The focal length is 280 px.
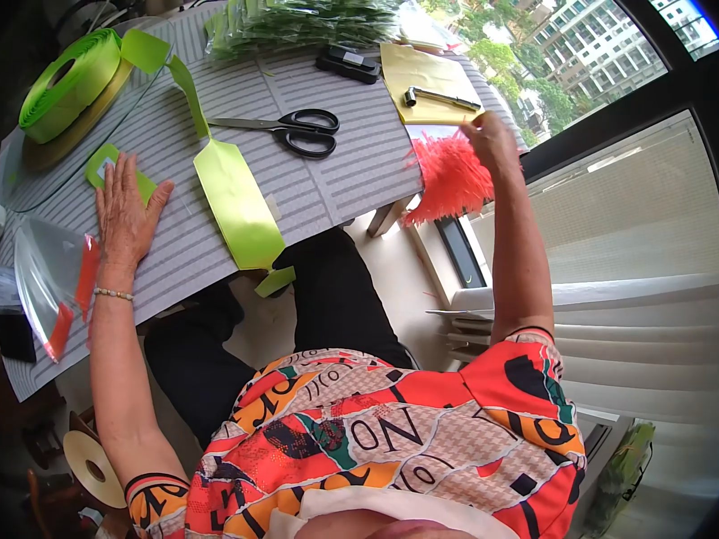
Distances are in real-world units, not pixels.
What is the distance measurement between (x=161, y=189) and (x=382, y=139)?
1.021 ft

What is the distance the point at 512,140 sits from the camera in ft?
1.039

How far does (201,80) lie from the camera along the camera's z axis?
0.310m

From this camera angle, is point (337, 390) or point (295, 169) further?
point (295, 169)

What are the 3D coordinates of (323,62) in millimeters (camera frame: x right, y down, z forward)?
(-61, -349, 366)

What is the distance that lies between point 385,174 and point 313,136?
113 mm

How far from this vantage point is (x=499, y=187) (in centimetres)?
30.9

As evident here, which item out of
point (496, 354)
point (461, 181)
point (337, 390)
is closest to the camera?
point (496, 354)

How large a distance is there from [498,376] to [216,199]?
0.364 metres

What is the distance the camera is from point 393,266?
1.212 metres

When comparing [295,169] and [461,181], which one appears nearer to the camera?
[295,169]

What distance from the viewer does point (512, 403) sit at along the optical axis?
0.640 feet

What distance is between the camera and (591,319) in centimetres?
44.8

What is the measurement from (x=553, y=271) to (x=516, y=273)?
7.255m

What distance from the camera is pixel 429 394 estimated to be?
246 millimetres

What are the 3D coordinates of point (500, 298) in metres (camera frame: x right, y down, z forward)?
(0.187, 0.039, 0.332)

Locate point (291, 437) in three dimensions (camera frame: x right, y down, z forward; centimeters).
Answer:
(-6.8, 16.9, 23.4)

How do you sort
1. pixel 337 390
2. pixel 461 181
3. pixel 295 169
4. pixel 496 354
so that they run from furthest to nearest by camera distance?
pixel 461 181 > pixel 295 169 > pixel 337 390 > pixel 496 354

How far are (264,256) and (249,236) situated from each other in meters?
0.030

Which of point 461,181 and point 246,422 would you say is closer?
point 246,422

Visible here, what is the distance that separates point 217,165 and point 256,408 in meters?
0.308

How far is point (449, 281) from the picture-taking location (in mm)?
1181

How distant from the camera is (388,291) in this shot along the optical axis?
46.74 inches
